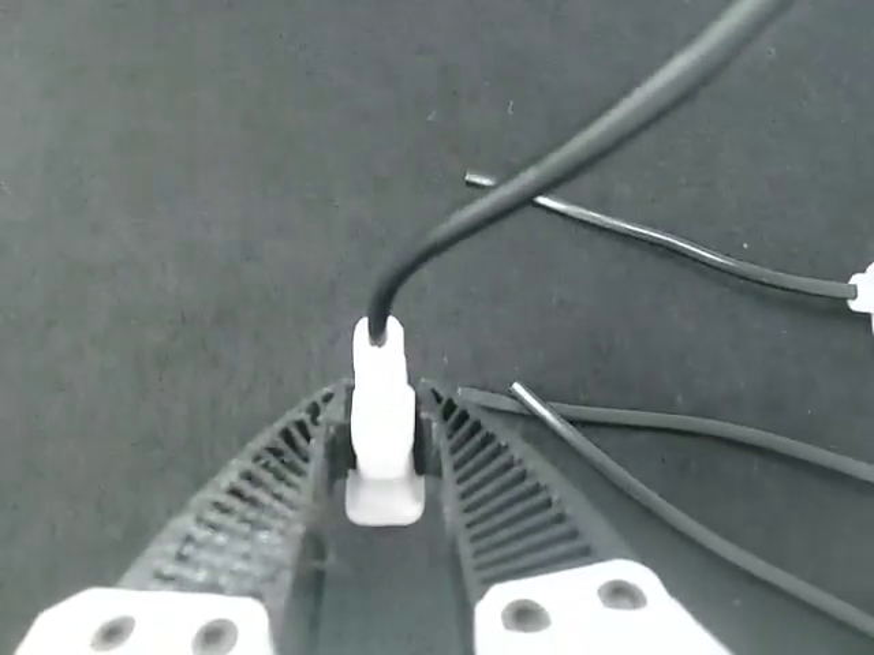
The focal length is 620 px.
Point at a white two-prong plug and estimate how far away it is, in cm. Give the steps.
Position in the image: (384, 425)
Opposite edges: (351, 420), (415, 420)
Size in the image = 415 − 351 = 64 px
True size ≈ 1.3 cm
Distance from the camera = focal length × true size / size in the image = 620 × 1.3 / 64 = 12.6 cm
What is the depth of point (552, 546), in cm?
8.7
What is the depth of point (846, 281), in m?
0.20
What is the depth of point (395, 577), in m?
0.18
